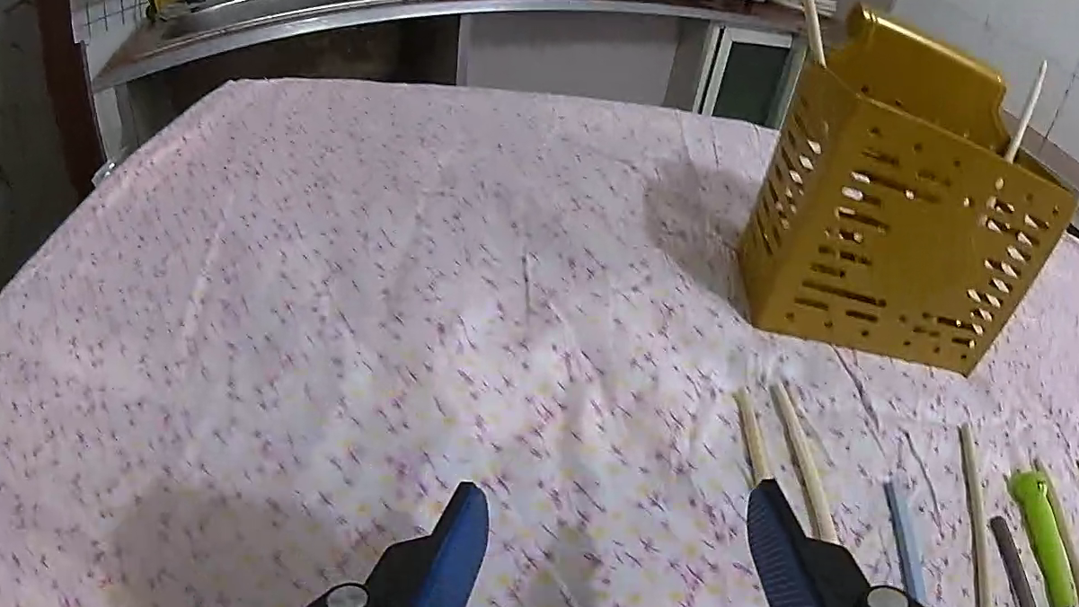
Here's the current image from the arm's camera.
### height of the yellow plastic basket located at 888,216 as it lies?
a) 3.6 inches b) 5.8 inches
b)

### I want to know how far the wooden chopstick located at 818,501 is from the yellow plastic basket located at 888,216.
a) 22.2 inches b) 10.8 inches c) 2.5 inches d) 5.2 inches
d)

